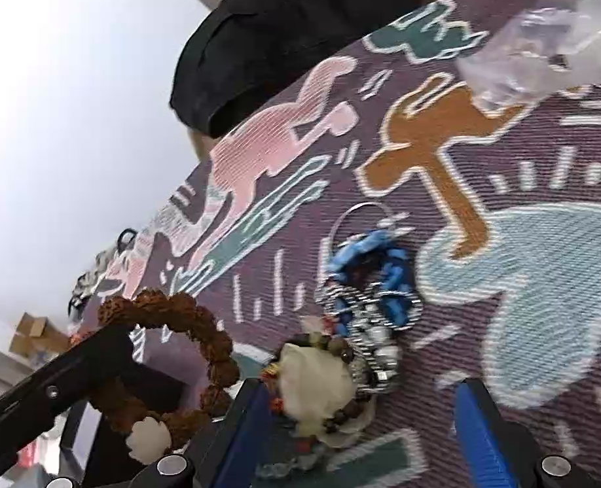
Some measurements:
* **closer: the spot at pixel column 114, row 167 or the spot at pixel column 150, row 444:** spot at pixel column 150, row 444
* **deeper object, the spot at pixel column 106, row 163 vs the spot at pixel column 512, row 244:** spot at pixel column 106, row 163
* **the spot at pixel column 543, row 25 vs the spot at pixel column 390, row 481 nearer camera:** spot at pixel column 390, row 481
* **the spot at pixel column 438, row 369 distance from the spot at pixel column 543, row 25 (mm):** 237
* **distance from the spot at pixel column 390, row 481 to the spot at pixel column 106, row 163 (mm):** 1893
